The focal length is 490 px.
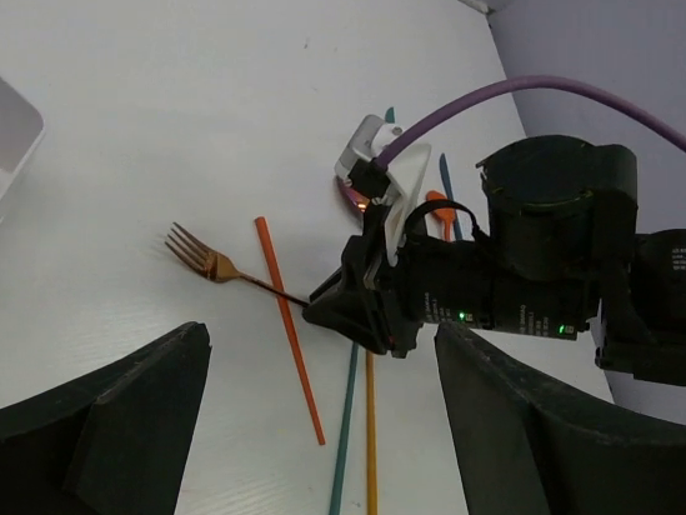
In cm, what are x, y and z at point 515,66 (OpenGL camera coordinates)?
(31.4, 34.6, -89.9)

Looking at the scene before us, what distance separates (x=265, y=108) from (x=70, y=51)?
0.160 meters

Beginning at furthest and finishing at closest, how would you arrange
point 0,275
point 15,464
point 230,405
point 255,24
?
1. point 255,24
2. point 230,405
3. point 0,275
4. point 15,464

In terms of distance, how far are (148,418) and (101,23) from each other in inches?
14.39

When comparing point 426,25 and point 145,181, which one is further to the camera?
point 426,25

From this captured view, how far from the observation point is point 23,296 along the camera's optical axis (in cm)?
27.6

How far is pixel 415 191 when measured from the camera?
11.25 inches

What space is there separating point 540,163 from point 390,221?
8.8cm

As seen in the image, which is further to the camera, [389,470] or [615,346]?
[389,470]

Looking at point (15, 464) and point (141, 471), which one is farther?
point (141, 471)

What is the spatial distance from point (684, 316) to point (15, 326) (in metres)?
0.354

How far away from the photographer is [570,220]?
0.230 meters

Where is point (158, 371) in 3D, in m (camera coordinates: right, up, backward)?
(-0.042, -0.026, -0.108)

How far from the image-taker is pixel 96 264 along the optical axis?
0.309 meters

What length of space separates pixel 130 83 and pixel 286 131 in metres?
0.141

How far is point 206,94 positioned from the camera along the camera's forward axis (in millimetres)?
412

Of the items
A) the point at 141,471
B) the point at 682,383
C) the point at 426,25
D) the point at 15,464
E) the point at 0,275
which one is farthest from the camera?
the point at 426,25

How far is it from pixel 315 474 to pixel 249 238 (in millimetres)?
190

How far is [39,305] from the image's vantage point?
0.919ft

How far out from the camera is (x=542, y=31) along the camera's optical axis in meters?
0.859

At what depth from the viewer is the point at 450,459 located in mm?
464

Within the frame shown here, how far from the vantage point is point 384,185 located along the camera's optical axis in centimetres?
27.3

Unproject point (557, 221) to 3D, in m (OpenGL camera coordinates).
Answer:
(0.101, 0.017, -0.231)
